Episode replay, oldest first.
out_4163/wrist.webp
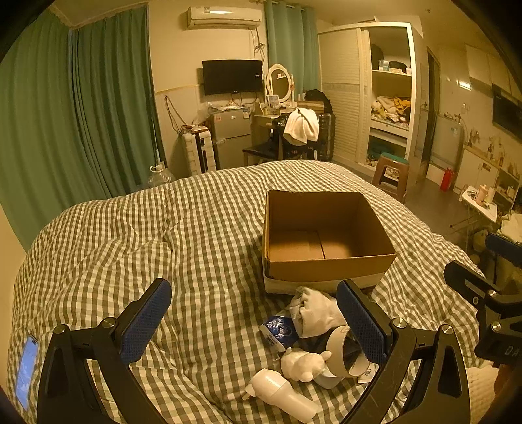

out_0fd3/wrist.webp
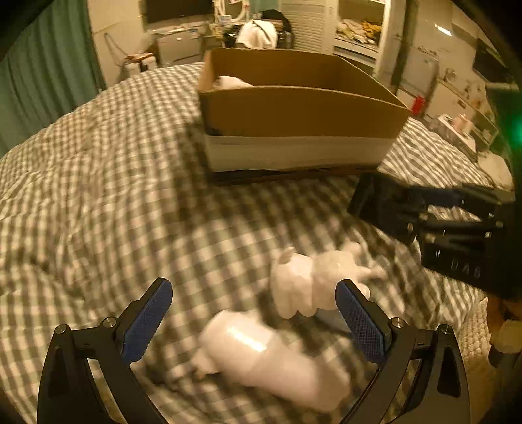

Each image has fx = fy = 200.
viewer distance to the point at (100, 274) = 15.0 centimetres
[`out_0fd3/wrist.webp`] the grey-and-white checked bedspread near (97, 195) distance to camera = 19.0 centimetres
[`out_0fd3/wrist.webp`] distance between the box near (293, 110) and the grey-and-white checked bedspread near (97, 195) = 23.4 centimetres
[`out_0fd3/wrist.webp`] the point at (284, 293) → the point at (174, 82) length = 45.4 centimetres
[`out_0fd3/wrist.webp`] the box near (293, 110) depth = 13.9 centimetres
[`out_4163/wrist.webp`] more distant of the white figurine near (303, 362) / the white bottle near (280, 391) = the white figurine
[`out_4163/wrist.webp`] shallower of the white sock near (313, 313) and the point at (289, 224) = the white sock near (313, 313)
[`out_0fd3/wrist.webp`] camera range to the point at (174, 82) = 33.4 centimetres
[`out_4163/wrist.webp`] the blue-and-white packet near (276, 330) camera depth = 25.8 centimetres
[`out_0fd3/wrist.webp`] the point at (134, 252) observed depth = 15.4 centimetres
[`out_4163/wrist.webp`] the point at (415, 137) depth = 154.2 centimetres
